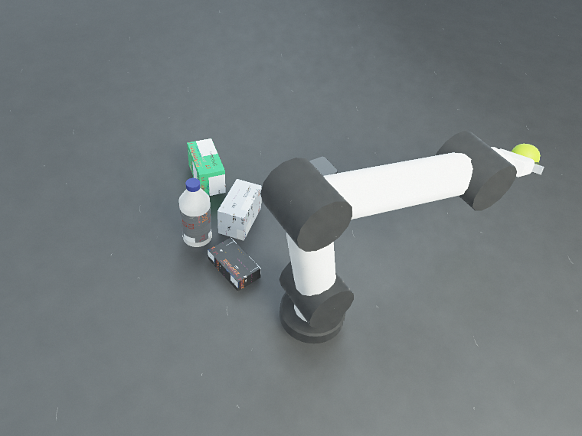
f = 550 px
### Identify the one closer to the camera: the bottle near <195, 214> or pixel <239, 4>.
Looks like the bottle near <195, 214>.

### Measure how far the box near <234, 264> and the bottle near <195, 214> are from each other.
Looks like 0.14 m.

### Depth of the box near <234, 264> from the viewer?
Maybe 1.20 m.

